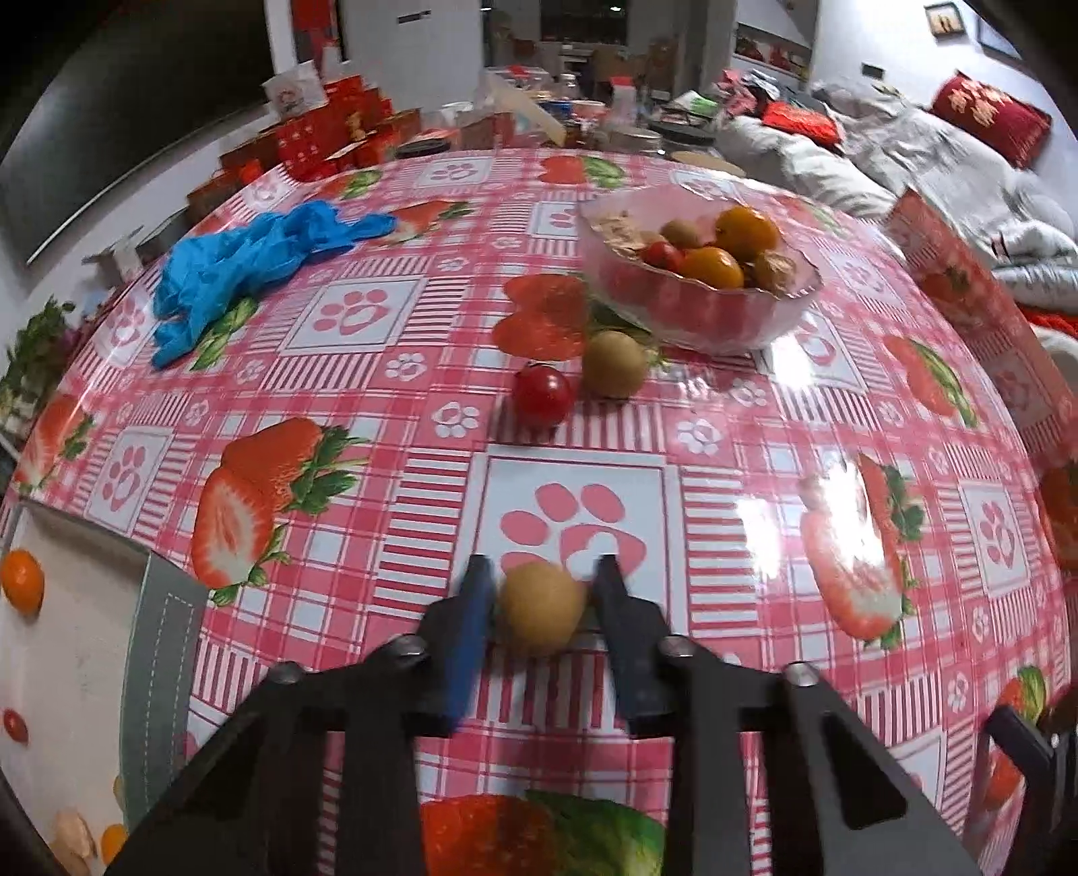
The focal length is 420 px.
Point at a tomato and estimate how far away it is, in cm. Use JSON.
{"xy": [540, 387], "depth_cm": 14.7}
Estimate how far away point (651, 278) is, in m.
0.145
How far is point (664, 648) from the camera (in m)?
0.075
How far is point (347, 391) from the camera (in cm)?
17.2
